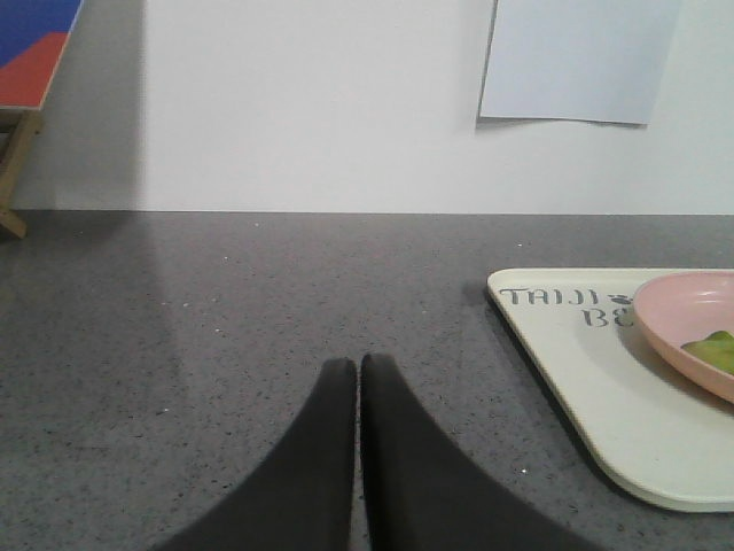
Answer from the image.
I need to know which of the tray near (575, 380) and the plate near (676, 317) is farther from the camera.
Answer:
plate
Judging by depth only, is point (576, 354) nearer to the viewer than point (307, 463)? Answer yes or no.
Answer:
no
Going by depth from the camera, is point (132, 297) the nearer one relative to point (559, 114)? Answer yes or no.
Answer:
yes
